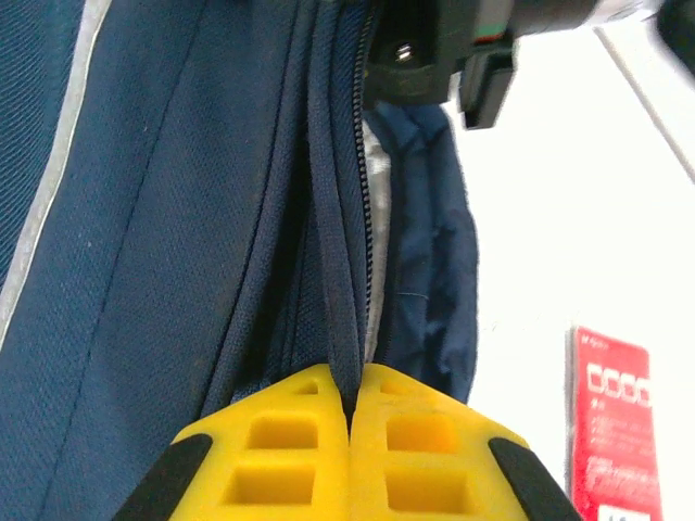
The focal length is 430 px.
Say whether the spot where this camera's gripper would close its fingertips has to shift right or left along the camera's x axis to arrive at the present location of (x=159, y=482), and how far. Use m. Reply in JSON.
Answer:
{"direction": "left", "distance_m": 0.025}

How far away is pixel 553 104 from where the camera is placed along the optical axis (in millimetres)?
421

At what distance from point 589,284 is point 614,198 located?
0.10m

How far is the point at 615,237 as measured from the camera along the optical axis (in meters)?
0.39

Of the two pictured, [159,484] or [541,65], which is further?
[541,65]

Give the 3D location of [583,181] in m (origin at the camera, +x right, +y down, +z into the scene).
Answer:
(0.225, -0.073, 0.399)

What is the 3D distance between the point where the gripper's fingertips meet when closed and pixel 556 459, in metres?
0.28

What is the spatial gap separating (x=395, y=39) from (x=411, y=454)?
0.308 feet

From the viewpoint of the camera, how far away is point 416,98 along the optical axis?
0.12m

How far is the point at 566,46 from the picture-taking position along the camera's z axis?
458mm

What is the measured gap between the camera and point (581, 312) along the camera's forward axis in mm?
349

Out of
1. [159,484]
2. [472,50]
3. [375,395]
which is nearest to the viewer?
[159,484]

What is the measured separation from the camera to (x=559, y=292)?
34.8 cm

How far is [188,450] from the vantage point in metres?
0.06

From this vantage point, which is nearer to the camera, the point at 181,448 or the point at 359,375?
the point at 181,448

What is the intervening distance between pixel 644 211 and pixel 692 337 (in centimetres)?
12.3

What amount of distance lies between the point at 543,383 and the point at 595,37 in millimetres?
408

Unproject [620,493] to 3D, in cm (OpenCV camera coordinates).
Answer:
(19.3, 16.5, 29.6)

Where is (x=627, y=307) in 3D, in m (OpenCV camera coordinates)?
(0.243, 0.043, 0.365)

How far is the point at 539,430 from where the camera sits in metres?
0.30

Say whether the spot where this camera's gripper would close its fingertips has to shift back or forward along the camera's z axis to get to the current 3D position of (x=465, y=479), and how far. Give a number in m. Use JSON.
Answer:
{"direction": "back", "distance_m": 0.038}

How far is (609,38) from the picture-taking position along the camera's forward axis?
488 mm

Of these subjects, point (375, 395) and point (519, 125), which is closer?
point (375, 395)

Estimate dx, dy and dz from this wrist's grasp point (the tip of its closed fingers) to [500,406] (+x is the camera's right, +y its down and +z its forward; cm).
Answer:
(10.8, 7.5, 20.5)

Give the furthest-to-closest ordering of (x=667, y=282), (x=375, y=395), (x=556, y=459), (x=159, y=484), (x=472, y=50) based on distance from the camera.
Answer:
1. (x=667, y=282)
2. (x=556, y=459)
3. (x=472, y=50)
4. (x=375, y=395)
5. (x=159, y=484)

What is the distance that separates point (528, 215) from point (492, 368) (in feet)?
0.46

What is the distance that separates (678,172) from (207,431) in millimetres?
548
